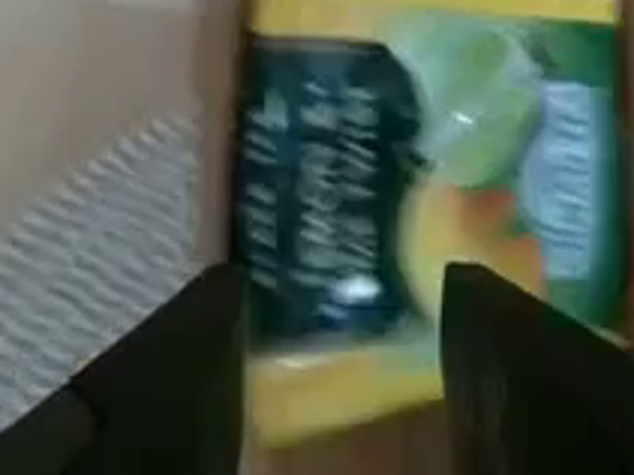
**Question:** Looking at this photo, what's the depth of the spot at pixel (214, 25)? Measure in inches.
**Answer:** 8.4 in

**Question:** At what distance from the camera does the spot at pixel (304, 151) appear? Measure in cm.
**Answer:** 13.4 cm

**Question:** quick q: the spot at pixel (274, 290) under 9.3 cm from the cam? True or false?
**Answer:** False

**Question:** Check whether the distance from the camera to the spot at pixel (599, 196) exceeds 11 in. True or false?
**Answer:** False

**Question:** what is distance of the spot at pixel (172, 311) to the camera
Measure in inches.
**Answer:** 3.6 in

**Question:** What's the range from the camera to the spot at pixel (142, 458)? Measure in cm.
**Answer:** 6.4 cm

